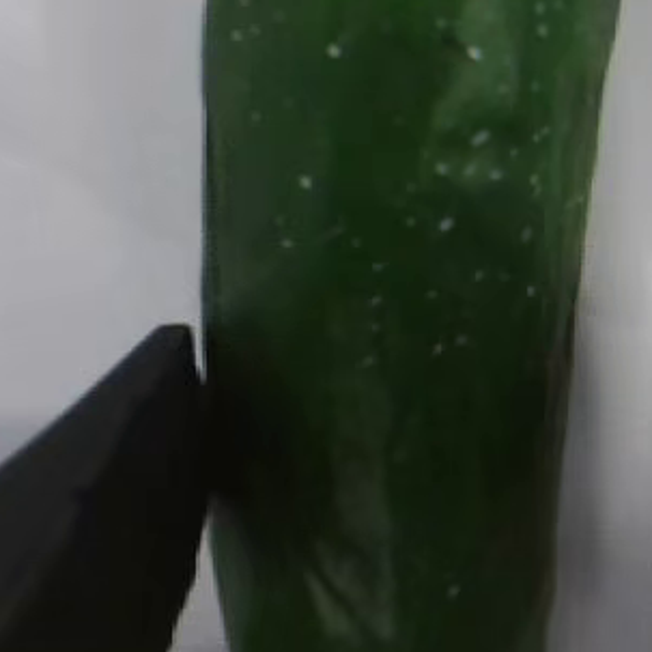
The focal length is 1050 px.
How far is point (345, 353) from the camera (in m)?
0.11
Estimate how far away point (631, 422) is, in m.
0.15
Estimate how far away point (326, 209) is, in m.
0.10
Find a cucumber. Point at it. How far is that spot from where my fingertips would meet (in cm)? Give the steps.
Where the fingertips would meet: at (435, 395), depth ~ 12.1 cm
Cucumber: at (409, 192), depth ~ 10.1 cm
Ahead = object depth - fingertip depth = 10.1 - 12.1 = -2.0 cm
Right of the fingertips ~ -0.2 cm
Down from the fingertips ~ -2.4 cm
Straight-line distance = sqrt(ahead**2 + right**2 + down**2) = sqrt((-2.0)**2 + (-0.2)**2 + (-2.4)**2) = 3.1 cm
